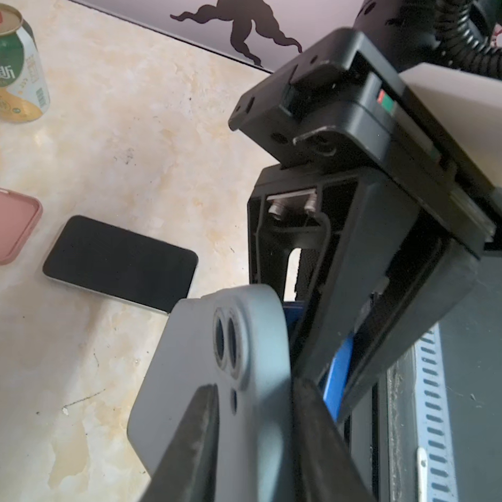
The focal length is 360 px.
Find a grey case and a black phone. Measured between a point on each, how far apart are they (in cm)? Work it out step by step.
Grey case: pixel (223, 343), depth ≈ 11.1 cm
Black phone: pixel (102, 259), depth ≈ 37.9 cm
Difference across the image ≈ 14.9 cm
Depth difference = 37.9 − 11.1 = 26.8 cm
Straight-line distance = √(difference across the image² + depth difference²) = √(14.9² + 26.8²) = 30.7 cm
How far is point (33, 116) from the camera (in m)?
0.455
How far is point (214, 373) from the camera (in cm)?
11.7
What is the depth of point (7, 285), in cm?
35.0
